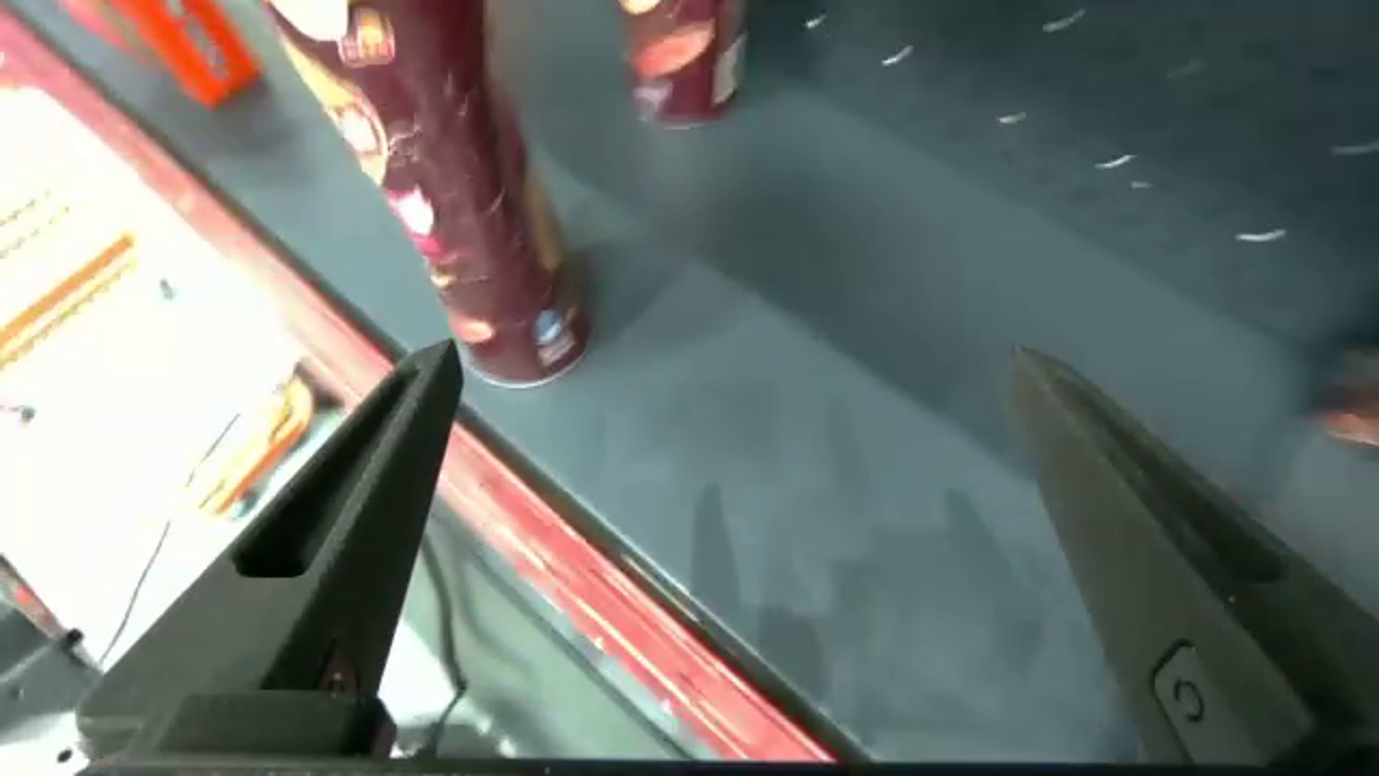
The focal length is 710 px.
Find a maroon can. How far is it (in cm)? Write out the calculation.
Pixel: (686, 33)
Endpoints: (630, 62), (742, 62)
Size in the image = 742 - 630 = 112 px
Physical size ≈ 6.3 cm
Depth = focal length * physical size / size in the image = 710 * 6.3 / 112 = 39.9 cm
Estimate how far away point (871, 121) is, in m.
0.439
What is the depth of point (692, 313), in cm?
37.2
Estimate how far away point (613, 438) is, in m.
0.336
